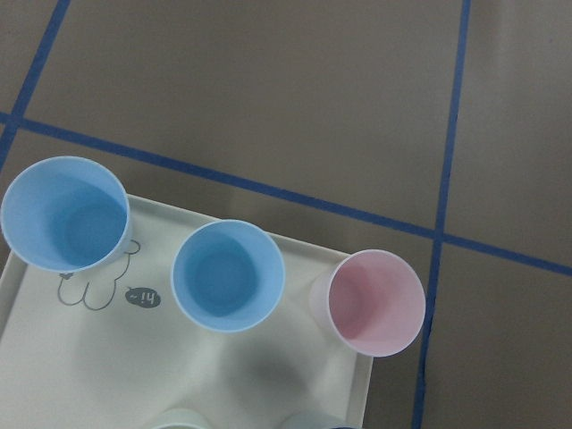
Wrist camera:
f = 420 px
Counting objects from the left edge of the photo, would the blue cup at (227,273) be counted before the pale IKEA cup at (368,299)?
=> Yes
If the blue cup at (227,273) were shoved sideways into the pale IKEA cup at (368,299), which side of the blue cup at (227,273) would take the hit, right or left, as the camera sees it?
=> Right
